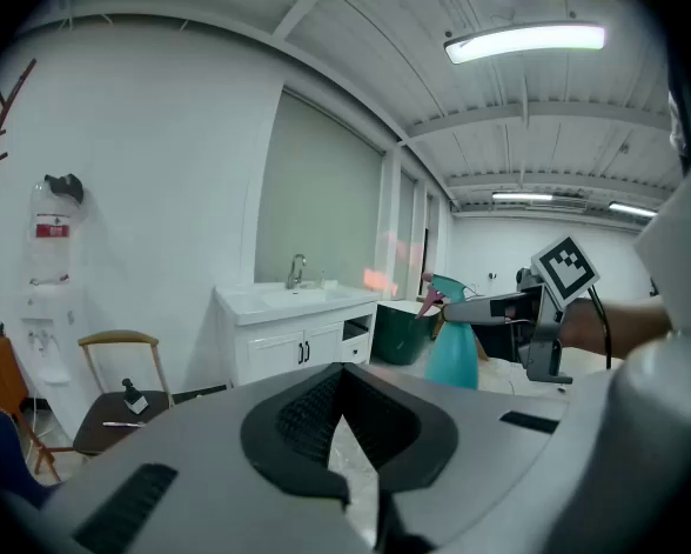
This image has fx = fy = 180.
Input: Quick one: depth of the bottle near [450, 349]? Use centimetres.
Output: 20.2
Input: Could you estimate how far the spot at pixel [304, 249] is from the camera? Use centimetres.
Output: 156.2
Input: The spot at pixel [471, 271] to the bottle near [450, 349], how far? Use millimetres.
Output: 5638
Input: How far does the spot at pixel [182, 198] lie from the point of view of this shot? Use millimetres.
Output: 729
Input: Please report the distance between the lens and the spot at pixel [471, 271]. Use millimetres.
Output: 4571
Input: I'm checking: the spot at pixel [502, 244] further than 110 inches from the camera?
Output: Yes.
